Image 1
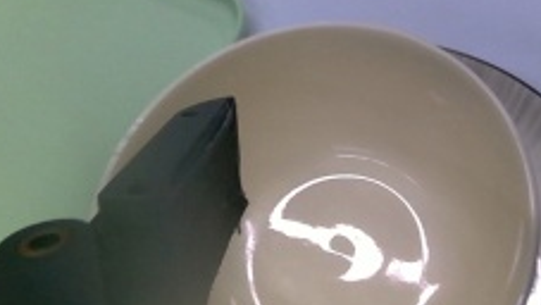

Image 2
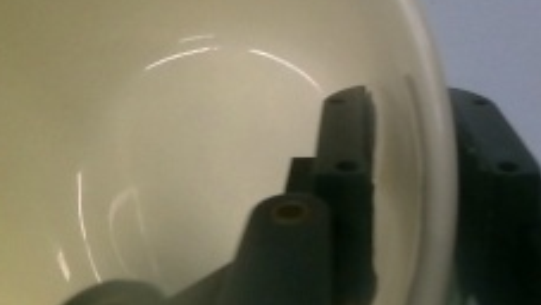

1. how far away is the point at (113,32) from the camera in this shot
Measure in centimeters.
Estimated at 11.2 centimetres.
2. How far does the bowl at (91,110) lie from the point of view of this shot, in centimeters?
It's 12.0 centimetres away.
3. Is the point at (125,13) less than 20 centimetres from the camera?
yes
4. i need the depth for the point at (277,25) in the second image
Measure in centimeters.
Looks like 10.7 centimetres.
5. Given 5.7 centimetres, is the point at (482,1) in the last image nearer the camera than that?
no
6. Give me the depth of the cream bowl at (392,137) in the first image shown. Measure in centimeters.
I'd estimate 17.5 centimetres.
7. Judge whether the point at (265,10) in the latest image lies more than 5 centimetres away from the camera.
yes
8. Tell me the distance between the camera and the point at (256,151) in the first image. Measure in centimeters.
About 18.7 centimetres from the camera.
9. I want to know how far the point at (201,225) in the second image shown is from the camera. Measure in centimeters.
It's roughly 11.9 centimetres from the lens.
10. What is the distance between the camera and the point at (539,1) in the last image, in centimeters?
About 11.6 centimetres from the camera.
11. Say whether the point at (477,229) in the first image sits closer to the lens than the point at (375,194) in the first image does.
yes
